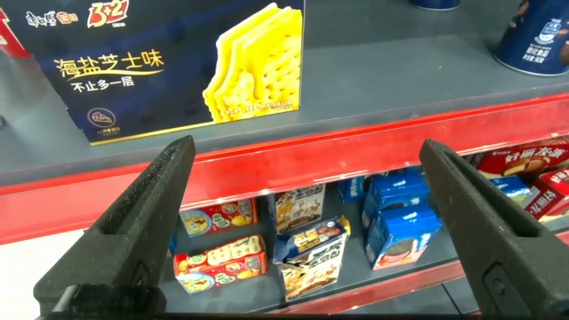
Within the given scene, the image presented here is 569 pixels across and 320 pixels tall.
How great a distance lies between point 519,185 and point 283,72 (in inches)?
21.80

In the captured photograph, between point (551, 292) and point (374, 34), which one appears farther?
point (374, 34)

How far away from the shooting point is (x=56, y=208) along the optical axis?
192 millimetres

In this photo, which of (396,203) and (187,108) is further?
(396,203)

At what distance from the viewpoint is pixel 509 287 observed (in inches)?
3.07

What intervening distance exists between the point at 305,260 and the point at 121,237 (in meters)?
0.38

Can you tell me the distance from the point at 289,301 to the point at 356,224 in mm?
206

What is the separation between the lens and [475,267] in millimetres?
93

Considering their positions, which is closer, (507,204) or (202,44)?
(507,204)

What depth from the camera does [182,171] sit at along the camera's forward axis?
11.3 centimetres

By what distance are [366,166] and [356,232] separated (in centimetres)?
41.0

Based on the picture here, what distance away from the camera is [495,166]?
67.2 centimetres

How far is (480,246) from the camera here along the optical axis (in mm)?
90

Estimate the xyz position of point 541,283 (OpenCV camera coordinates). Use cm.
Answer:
(5.8, 2.8, 6.9)

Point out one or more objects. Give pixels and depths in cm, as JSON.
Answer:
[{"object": "shelf", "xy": [401, 80], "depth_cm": 26.1}]

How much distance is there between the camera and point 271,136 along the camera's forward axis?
0.712 ft

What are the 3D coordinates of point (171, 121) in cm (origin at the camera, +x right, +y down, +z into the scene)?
(-8.2, -2.9, 20.7)

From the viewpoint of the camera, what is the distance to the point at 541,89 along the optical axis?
24.7 cm
